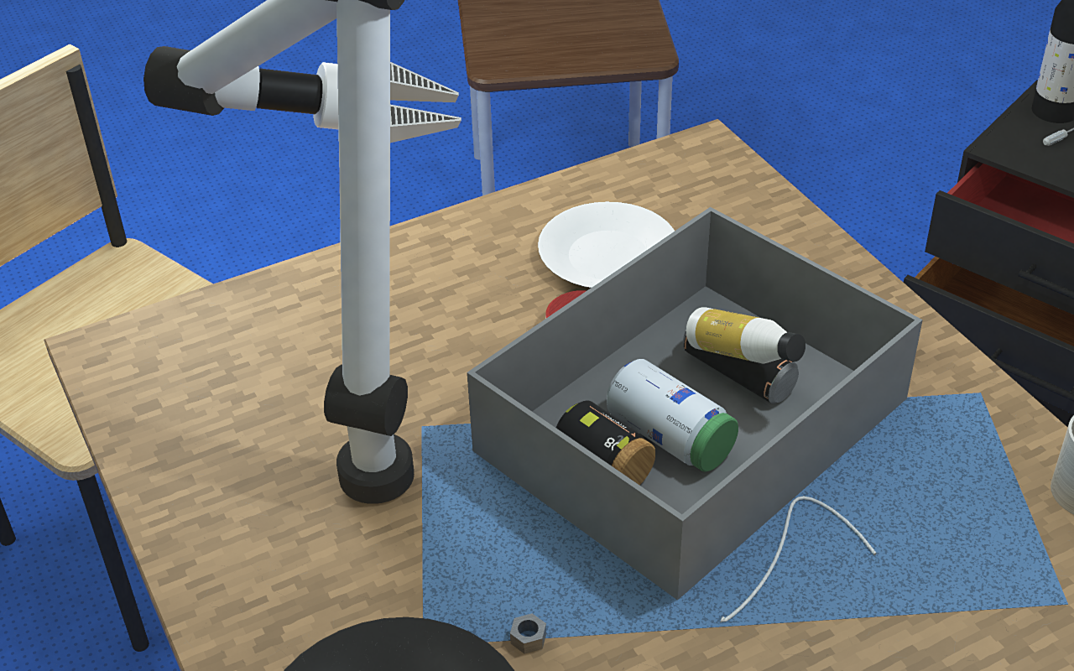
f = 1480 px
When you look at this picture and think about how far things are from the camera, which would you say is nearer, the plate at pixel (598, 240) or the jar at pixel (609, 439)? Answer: The jar is in front.
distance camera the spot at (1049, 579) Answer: Its depth is about 4.9 ft.
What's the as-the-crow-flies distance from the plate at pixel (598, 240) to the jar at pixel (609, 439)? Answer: Straight line: 1.4 ft.
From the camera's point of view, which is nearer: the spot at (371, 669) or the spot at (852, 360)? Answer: That's the spot at (371, 669).
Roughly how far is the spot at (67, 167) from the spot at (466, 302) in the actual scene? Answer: 3.2 ft or so.
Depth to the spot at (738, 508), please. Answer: Roughly 4.9 ft from the viewpoint.
